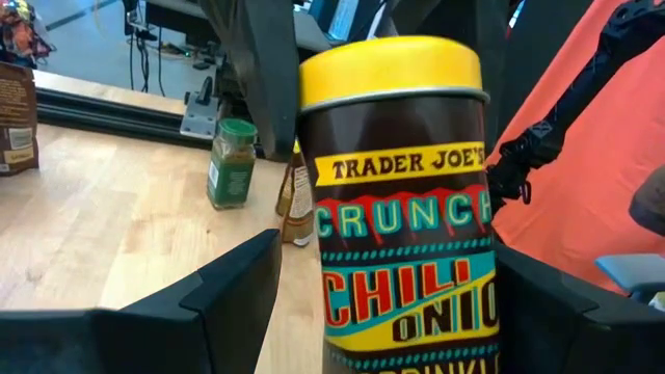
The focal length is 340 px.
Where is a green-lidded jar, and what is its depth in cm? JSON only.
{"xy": [234, 155], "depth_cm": 38.5}
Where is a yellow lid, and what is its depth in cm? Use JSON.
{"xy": [396, 65], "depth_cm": 6.2}
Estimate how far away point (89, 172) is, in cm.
40.1
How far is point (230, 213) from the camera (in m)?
0.42
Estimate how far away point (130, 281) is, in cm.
30.2
